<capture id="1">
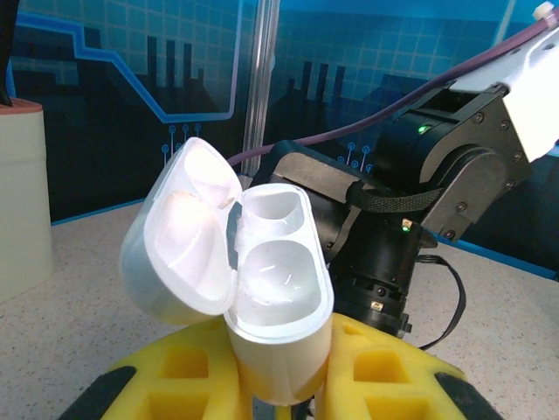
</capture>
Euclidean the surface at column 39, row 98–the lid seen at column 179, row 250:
22.5in
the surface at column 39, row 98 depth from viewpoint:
19.4in
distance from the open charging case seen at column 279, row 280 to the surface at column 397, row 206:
5.6in
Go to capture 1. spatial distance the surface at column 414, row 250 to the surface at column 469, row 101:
3.9in
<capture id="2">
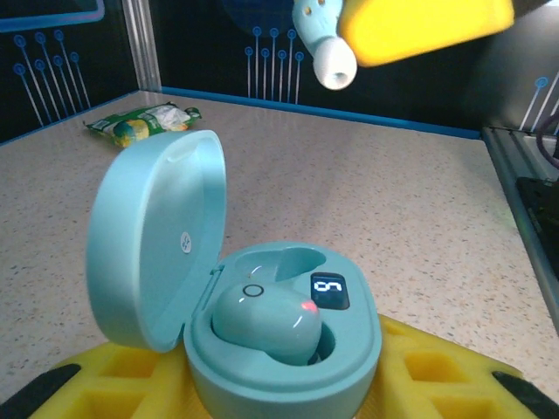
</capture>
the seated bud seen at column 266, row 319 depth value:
2.4in
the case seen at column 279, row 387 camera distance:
2.1in
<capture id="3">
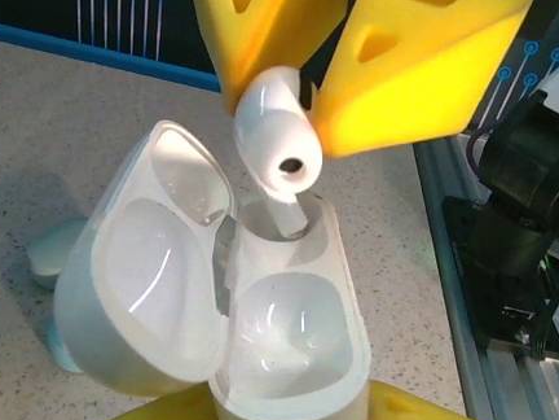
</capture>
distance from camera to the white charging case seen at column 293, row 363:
2.6in
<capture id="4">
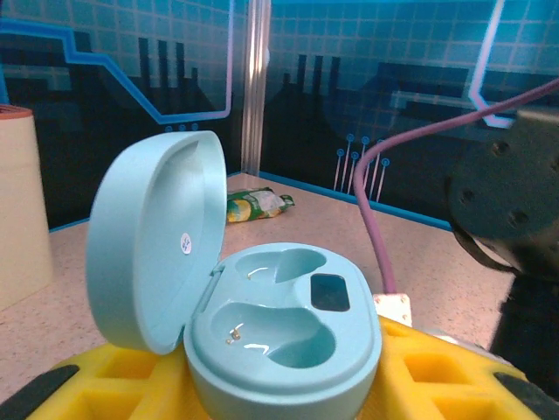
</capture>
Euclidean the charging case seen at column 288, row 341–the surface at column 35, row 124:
23.1in
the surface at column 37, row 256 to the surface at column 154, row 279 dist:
15.9in
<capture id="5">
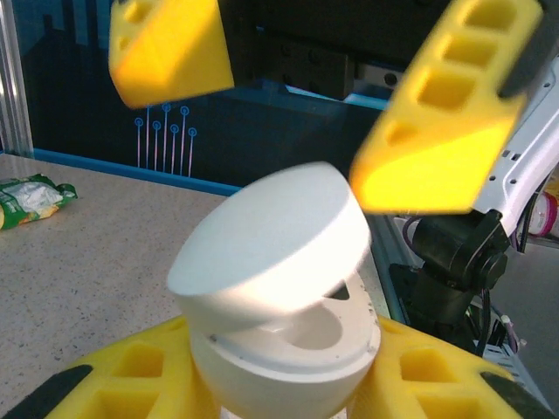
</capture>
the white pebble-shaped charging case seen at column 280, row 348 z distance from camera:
2.2in
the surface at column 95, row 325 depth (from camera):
12.9in
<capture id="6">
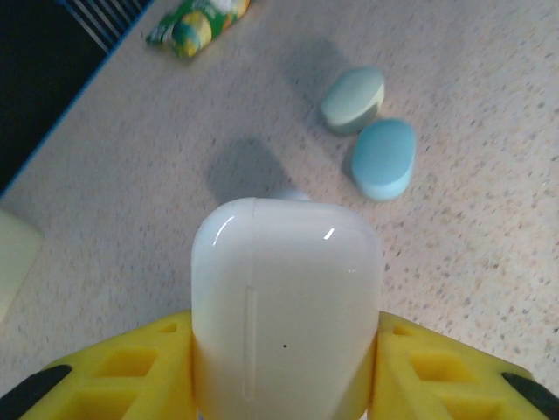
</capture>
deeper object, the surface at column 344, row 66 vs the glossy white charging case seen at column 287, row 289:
the surface at column 344, row 66
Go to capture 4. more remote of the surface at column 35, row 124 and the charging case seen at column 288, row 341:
the surface at column 35, row 124
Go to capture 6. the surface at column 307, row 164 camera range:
11.1in
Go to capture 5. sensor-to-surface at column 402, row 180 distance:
3.1in
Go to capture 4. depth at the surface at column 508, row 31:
23.1in
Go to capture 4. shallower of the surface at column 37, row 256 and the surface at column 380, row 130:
the surface at column 37, row 256
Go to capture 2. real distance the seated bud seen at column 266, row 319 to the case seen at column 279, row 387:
0.4in
